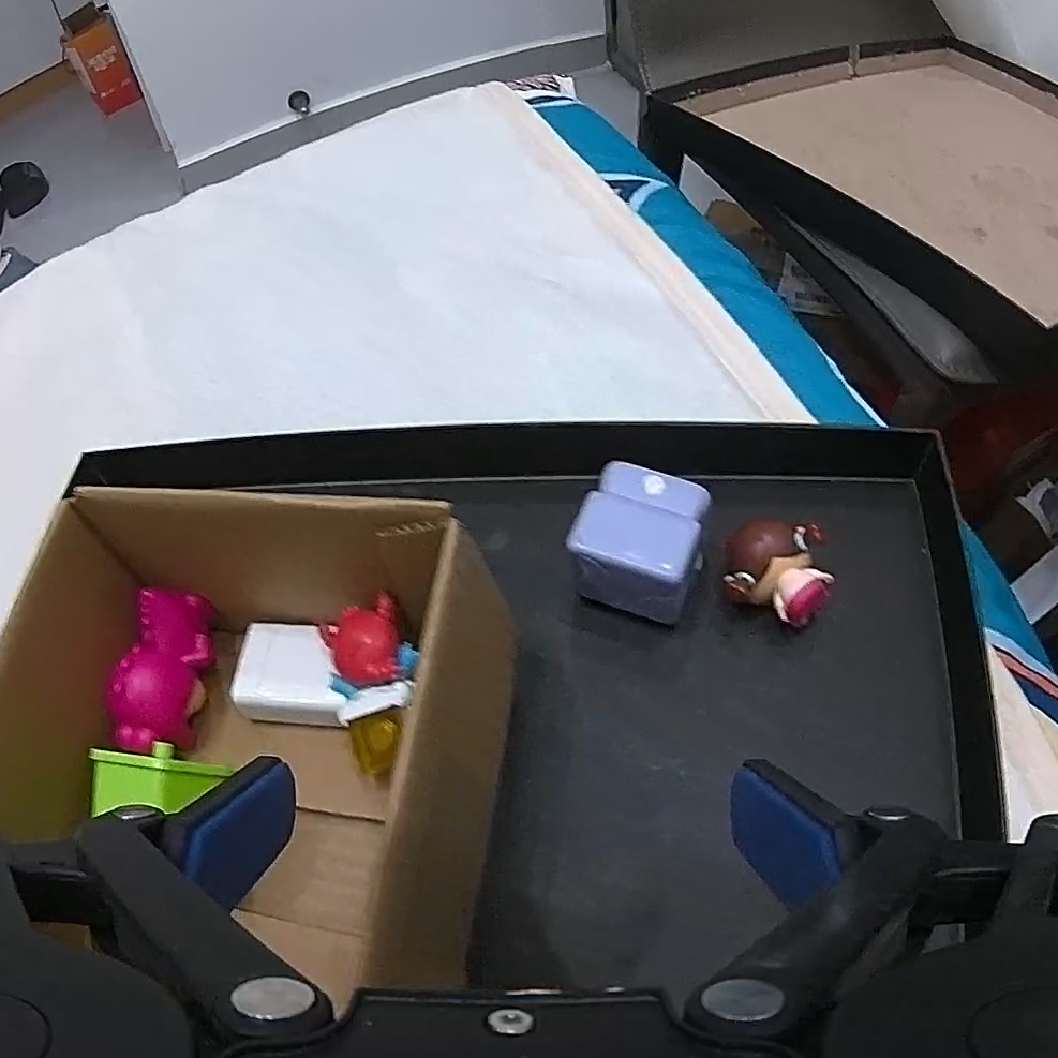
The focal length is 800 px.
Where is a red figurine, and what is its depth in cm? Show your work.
Position in the image: (364, 647)
Endpoints: (355, 606), (383, 685)
Size in the image = √((383 - 355)² + (685 - 606)²) = 84 px
Physical size ≈ 2.9 cm
Distance from the camera = focal length × physical size / size in the image = 800 × 2.9 / 84 = 27.6 cm
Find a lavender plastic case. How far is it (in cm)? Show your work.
Position in the image: (637, 546)
Endpoints: (614, 609), (656, 471)
Size in the image = √((656 - 614)² + (609 - 471)²) = 144 px
Physical size ≈ 5.4 cm
Distance from the camera = focal length × physical size / size in the image = 800 × 5.4 / 144 = 30.0 cm
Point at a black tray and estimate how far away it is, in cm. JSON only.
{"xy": [964, 621], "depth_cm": 26.7}
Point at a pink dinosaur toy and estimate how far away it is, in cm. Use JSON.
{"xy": [155, 674], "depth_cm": 27.6}
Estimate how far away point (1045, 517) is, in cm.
60.0
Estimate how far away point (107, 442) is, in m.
0.411
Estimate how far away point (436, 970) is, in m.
0.211
